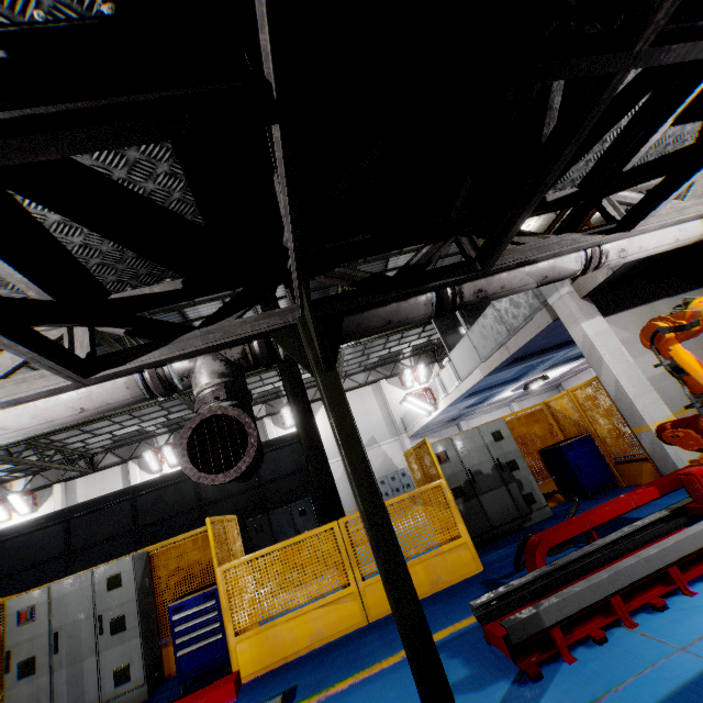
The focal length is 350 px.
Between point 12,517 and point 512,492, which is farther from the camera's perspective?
point 12,517

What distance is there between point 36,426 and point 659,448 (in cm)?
912

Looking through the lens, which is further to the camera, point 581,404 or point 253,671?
point 581,404

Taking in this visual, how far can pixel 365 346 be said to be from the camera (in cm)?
2050

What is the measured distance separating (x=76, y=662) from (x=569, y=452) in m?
10.1

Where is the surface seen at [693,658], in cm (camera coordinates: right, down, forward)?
(237, 213, 244)

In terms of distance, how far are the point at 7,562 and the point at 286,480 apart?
28.1 ft

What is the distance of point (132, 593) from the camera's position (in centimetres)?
633

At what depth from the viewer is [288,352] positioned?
3295 millimetres

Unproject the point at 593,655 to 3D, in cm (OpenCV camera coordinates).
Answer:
(196, 245, 284)

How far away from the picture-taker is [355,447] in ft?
9.28

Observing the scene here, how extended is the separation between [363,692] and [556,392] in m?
25.7

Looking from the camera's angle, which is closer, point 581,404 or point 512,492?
point 512,492

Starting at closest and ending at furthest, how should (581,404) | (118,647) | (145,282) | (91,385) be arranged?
(91,385) < (145,282) < (118,647) < (581,404)

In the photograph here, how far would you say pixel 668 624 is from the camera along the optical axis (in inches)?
113

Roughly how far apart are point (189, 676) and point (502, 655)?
195 inches

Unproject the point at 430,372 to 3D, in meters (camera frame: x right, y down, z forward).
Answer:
(5.54, 1.51, 24.80)

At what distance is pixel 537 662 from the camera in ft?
9.86

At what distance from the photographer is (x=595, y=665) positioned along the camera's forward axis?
272cm

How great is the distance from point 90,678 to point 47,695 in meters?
0.64

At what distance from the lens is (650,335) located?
13.8 feet

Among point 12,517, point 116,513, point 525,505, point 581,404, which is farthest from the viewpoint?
point 12,517

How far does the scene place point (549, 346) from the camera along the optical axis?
39.4ft
